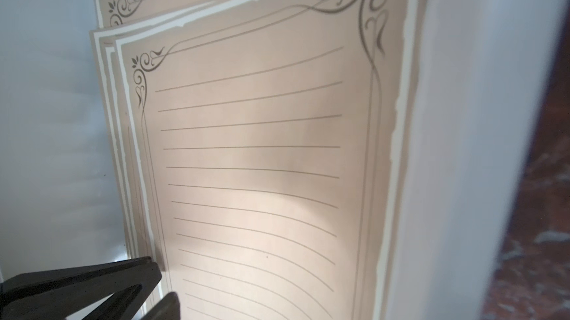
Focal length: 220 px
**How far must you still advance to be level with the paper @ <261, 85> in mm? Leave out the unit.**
58

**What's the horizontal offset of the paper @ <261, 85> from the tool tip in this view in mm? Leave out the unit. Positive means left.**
+8

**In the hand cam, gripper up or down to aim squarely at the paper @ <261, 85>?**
up

